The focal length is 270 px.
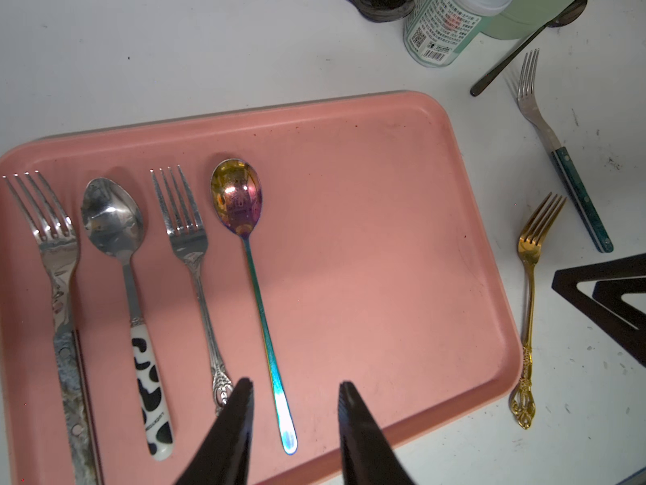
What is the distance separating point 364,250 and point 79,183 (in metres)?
0.232

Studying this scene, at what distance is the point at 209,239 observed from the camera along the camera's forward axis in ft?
0.686

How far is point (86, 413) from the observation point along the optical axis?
0.544 feet

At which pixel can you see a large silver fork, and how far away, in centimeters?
(50,235), 17.6 centimeters

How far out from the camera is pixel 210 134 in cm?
22.0

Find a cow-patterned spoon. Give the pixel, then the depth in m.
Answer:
[112, 218], 0.178 m

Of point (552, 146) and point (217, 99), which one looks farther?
point (552, 146)

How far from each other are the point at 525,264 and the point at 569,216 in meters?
0.084

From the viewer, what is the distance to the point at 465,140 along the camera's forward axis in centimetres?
29.8

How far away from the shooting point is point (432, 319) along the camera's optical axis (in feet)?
0.832

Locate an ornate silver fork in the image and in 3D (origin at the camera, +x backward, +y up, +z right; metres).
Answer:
(184, 226), at (-0.203, 0.012, -0.109)

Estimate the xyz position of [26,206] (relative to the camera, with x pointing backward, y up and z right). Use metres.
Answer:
(-0.176, 0.024, -0.214)

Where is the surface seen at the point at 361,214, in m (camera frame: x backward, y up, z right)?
(-0.249, 0.024, 0.033)

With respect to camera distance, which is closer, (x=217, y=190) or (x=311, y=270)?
(x=217, y=190)

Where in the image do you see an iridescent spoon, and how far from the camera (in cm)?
[237, 197], 19.9 cm

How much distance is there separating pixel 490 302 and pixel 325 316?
0.530 feet

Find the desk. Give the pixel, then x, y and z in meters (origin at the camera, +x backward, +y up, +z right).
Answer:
(209, 51), at (-0.234, 0.162, -0.103)

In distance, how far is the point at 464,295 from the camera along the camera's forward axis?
267 mm

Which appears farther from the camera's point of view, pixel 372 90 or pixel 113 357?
pixel 372 90

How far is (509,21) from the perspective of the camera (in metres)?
0.306

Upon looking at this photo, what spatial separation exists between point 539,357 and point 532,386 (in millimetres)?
26

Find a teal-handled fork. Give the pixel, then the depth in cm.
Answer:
(574,185), 31.8 cm

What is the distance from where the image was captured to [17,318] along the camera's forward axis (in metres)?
0.166
